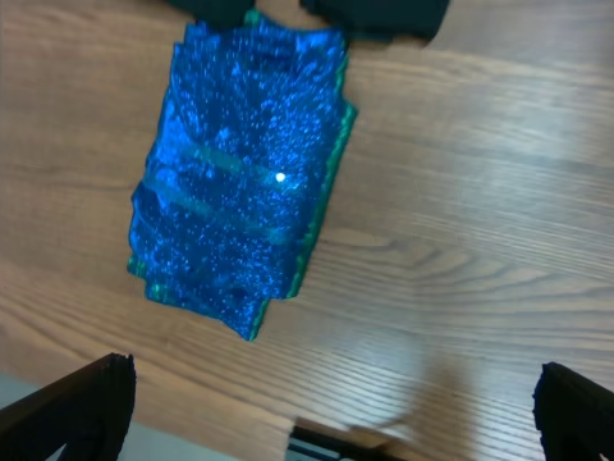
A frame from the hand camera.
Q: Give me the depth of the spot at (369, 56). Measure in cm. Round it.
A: about 35 cm
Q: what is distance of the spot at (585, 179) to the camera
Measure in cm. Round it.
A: about 31 cm
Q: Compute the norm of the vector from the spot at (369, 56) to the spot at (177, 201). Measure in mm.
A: about 209 mm
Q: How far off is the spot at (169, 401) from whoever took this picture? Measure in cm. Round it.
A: about 46 cm
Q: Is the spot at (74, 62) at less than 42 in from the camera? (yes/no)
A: yes
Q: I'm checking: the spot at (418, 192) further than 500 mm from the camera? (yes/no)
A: no
